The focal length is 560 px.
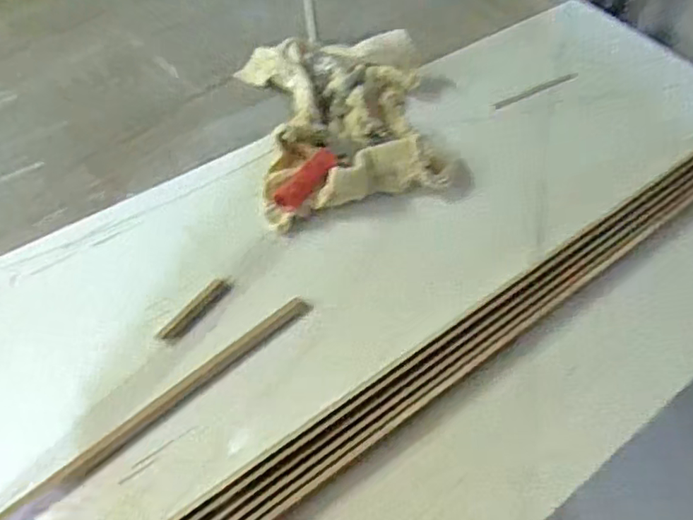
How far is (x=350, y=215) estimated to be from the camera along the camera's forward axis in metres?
0.720

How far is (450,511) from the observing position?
52.1 cm

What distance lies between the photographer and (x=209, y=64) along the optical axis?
936mm

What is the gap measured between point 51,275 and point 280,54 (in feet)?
1.513

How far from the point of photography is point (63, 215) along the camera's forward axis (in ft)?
2.362

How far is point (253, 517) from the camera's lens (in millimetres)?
510

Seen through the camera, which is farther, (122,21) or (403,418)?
(122,21)

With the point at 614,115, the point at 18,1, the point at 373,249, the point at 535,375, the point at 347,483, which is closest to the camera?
the point at 347,483

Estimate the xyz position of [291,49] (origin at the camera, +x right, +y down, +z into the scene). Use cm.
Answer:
(-8.5, -32.7, 86.6)

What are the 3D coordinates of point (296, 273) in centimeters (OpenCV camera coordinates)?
(-6.1, 1.6, 67.7)

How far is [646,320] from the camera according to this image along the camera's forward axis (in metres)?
0.638

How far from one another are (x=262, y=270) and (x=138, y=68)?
0.445 m

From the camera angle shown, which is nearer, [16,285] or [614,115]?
[16,285]

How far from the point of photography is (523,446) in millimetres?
551

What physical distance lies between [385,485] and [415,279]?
23.4 centimetres

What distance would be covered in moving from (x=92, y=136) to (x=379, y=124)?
16.44 inches

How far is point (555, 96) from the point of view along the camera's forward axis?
903 mm

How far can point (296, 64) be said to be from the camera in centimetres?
83.9

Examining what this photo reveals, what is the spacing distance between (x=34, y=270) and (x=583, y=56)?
0.876 meters

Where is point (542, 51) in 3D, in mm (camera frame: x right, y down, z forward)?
(333, -353, 941)

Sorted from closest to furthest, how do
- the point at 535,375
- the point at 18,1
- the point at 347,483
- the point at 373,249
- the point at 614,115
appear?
the point at 347,483
the point at 535,375
the point at 373,249
the point at 614,115
the point at 18,1

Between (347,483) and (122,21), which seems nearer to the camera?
(347,483)

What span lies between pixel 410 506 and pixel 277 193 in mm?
393
